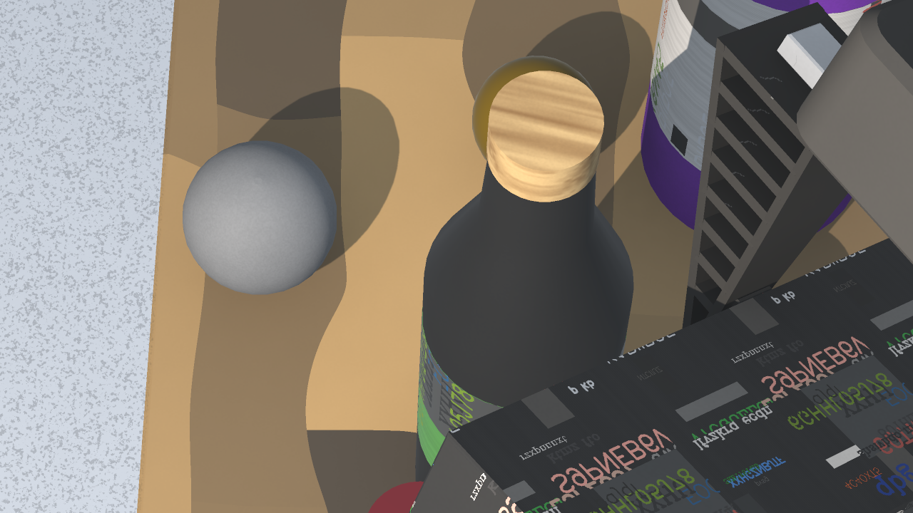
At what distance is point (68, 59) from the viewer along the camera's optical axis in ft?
6.31

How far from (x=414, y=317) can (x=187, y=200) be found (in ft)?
0.28

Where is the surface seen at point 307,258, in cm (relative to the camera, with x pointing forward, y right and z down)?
(105.1, -4.8, 0.1)

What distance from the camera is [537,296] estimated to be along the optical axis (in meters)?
0.90

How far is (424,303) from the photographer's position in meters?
0.93

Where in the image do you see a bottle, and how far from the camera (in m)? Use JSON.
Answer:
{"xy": [522, 266], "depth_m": 0.888}

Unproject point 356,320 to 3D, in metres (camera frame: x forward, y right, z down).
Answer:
(1.077, -0.033, 0.021)

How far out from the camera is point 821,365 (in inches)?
28.88

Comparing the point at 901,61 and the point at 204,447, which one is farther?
the point at 204,447

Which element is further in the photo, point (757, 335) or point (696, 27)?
point (696, 27)

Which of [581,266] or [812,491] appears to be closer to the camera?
[812,491]

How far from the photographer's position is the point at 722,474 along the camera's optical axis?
0.70 metres

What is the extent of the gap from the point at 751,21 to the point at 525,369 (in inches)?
5.30

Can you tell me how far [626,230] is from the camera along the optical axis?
1095 mm

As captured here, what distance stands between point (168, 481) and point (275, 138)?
0.428ft

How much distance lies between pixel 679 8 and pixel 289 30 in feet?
0.58

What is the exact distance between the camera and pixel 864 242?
1.10 meters

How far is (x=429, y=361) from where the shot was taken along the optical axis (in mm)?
952
